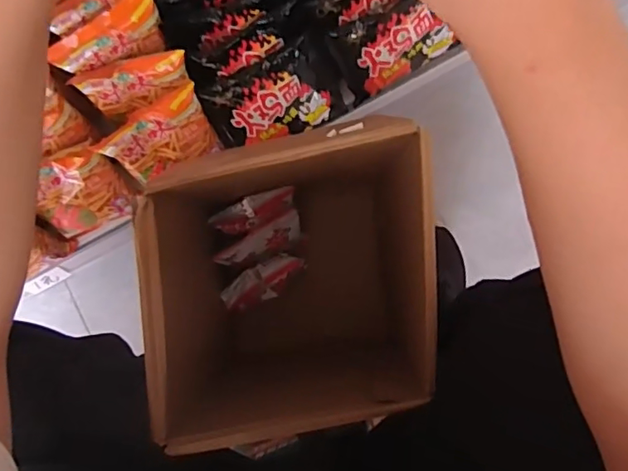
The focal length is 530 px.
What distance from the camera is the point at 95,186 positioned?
0.662 meters

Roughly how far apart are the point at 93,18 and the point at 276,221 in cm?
33.1

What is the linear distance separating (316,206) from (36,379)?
48.3 cm

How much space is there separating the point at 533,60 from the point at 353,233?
0.657m

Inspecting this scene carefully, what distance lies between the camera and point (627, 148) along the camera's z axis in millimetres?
230

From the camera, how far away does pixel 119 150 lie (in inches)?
24.63

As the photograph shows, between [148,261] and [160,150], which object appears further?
[160,150]

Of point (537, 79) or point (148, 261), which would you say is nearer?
point (537, 79)

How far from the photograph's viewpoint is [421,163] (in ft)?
1.563

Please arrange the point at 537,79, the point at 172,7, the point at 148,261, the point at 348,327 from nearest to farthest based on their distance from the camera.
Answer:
the point at 537,79 → the point at 148,261 → the point at 172,7 → the point at 348,327

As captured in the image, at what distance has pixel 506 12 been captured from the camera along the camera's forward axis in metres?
0.221

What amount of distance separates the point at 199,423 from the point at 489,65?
49.8 cm

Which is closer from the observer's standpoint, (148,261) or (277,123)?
(148,261)

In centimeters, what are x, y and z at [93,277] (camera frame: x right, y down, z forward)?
(-37.9, 7.2, 87.8)

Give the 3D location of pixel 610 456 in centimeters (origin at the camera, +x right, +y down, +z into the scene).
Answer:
(16.2, 12.3, 30.1)

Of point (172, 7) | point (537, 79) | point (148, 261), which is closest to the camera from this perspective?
point (537, 79)

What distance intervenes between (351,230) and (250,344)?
0.248 metres

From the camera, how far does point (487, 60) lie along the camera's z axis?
240mm

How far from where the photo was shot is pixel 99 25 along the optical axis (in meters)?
0.614

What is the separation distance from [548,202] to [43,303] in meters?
0.844

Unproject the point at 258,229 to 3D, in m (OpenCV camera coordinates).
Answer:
(-0.079, -0.007, 0.721)

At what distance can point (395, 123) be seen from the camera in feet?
1.590

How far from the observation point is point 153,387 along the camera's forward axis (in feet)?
1.595
